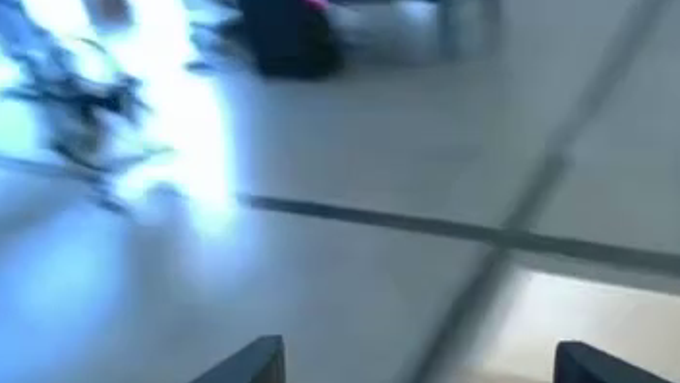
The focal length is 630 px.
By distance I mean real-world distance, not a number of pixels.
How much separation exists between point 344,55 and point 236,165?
0.840 m

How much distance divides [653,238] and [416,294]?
0.592 m

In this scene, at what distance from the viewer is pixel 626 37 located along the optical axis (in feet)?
7.676

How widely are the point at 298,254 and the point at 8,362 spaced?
0.838 metres

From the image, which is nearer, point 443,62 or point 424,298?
point 424,298

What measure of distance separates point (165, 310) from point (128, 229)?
484mm

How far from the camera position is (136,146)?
8.140 ft

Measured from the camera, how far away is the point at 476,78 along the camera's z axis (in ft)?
7.766

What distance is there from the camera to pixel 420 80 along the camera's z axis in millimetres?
2459

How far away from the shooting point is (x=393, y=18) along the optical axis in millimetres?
3000

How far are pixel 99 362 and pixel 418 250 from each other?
0.872 metres

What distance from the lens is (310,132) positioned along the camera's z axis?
7.642 feet

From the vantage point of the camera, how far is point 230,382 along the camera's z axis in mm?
86

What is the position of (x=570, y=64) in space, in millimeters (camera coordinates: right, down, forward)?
(836, -454, 2278)

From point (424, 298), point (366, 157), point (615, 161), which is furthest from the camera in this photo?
point (366, 157)

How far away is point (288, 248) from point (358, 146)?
54.3 cm

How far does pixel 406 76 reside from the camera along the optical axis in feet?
8.206

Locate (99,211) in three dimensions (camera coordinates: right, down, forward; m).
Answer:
(-0.837, 0.074, 2.217)

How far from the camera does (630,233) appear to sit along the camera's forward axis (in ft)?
4.979

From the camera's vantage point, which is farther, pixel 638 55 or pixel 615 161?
pixel 638 55

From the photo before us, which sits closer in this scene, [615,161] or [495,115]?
[615,161]

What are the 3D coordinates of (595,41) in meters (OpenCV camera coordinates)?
(0.963, -0.559, 2.370)

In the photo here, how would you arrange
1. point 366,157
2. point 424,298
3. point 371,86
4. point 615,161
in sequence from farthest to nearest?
1. point 371,86
2. point 366,157
3. point 615,161
4. point 424,298
